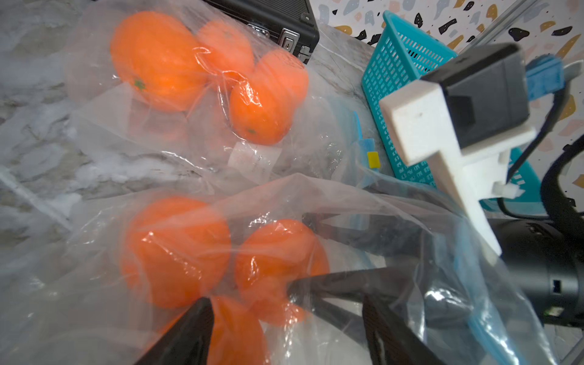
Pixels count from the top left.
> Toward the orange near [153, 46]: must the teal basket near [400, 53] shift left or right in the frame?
left
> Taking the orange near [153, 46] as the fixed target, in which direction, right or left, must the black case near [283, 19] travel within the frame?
left
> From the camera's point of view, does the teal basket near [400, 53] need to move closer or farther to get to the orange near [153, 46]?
closer
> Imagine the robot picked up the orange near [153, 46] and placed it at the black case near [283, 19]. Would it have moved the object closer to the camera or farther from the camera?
farther
